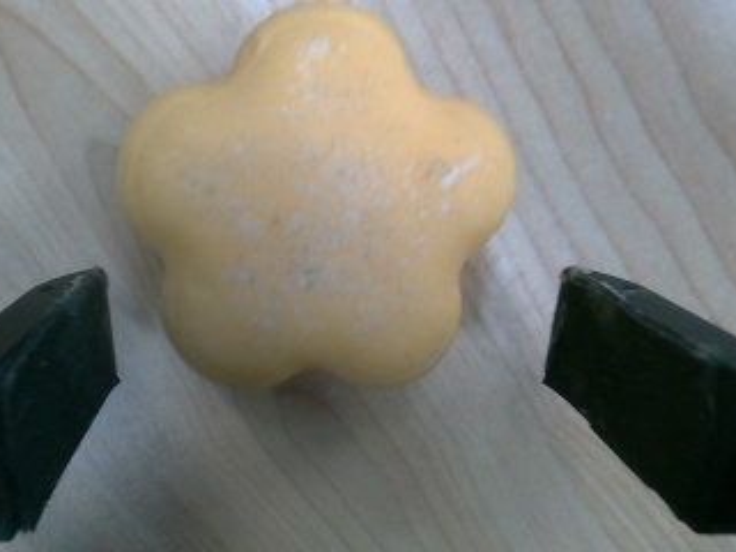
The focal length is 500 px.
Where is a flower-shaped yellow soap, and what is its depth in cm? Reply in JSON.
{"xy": [318, 178], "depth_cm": 7.3}
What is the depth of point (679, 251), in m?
0.115
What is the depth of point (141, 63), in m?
0.100
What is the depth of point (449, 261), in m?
0.079
